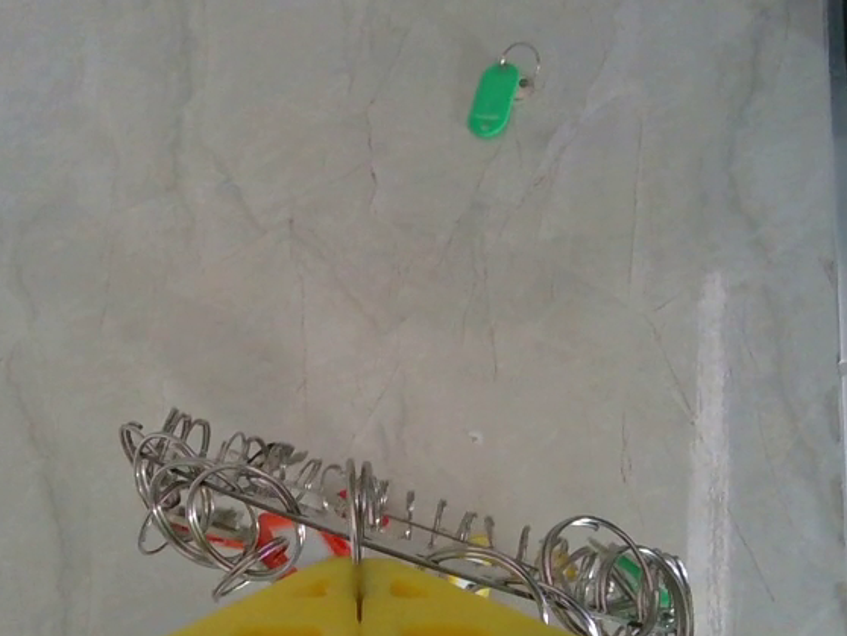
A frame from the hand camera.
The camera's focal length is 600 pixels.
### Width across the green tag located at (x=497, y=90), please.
Around 23 millimetres, I'd say.

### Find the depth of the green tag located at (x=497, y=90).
Around 339 millimetres.

